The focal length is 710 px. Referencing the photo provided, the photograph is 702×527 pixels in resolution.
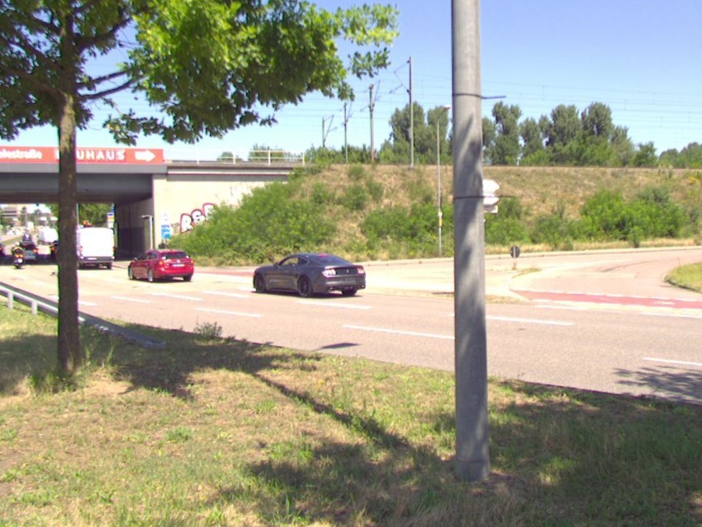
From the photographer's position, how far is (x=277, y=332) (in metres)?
13.3

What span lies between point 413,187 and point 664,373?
43.3 metres

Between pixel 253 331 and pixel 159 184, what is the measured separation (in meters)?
39.4

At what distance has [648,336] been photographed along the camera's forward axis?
12.0 metres

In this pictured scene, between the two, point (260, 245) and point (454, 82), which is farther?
point (260, 245)

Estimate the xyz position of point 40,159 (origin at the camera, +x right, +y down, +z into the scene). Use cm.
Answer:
(-2087, -684, 4826)

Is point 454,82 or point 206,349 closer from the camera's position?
point 454,82

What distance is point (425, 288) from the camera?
1033 inches

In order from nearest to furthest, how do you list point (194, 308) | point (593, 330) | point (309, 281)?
1. point (593, 330)
2. point (194, 308)
3. point (309, 281)

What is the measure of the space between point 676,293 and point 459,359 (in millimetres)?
16948

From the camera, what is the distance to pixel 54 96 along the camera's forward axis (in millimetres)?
8101

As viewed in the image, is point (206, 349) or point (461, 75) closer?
point (461, 75)

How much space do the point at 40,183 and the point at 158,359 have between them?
45817mm

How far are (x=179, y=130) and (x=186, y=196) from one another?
45549mm

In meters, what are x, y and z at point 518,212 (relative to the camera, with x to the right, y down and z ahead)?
(12.16, -3.61, 50.64)

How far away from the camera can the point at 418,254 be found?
140 feet

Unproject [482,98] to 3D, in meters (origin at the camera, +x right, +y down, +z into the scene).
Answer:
(0.76, -0.92, 4.02)

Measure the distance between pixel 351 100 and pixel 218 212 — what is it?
139ft

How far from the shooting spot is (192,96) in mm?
6823

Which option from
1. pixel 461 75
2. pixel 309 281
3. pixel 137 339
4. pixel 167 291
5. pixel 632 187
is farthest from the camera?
pixel 632 187

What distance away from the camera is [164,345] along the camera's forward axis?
10022 millimetres

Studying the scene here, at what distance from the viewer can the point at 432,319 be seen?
51.4ft

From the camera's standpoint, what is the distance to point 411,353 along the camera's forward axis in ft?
33.7
